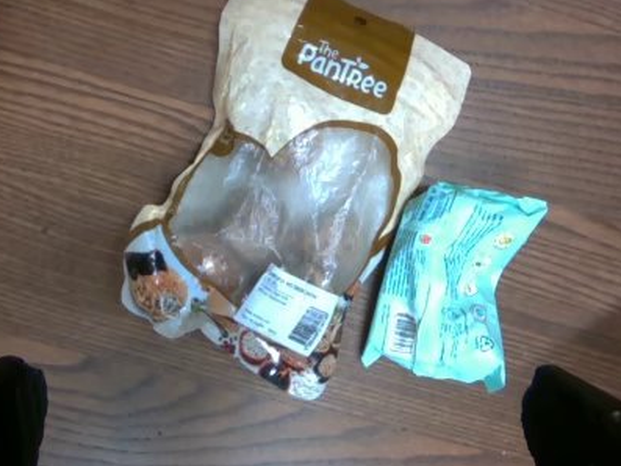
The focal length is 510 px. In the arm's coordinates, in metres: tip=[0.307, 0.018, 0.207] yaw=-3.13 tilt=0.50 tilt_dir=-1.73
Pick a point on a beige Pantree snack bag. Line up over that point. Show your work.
Beige Pantree snack bag: at (252, 255)
Spot straight below the gripper: (246, 281)
Error right in the image ≈ 0.003 m
Error up in the image ≈ 0.014 m
Image right, in the arm's axes = (cos(yaw), sin(yaw)) = (cos(-3.13), sin(-3.13)) = (-1.000, -0.012)
Image up, in the arm's axes = (-sin(yaw), cos(yaw)) = (0.012, -1.000)
Move = error right * image right + error up * image up = 0.003 * (-1.000, -0.012) + 0.014 * (0.012, -1.000) = (-0.003, -0.014) m
Target = tip + move = (0.307, 0.018) + (-0.003, -0.014) = (0.304, 0.004) m
Length of the move = sqrt((-0.003)^2 + (-0.014)^2) = 0.014 m
Lined up before the move (within 0.02 m)? 0.014 < 0.02, so yes
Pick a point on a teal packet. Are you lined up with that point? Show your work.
Teal packet: at (468, 227)
Spot straight below the gripper: (246, 281)
Error right in the image ≈ 0.124 m
Error up in the image ≈ 0.030 m
Image right, in the arm's axes = (cos(yaw), sin(yaw)) = (cos(-3.13), sin(-3.13)) = (-1.000, -0.012)
Image up, in the arm's axes = (-sin(yaw), cos(yaw)) = (0.012, -1.000)
Move = error right * image right + error up * image up = 0.124 * (-1.000, -0.012) + 0.030 * (0.012, -1.000) = (-0.124, -0.031) m
Target = tip + move = (0.307, 0.018) + (-0.124, -0.031) = (0.183, -0.013) m
Length of the move = sqrt((-0.124)^2 + (-0.031)^2) = 0.128 m
Lined up (within 0.02 m)? 0.128 >= 0.02, so no
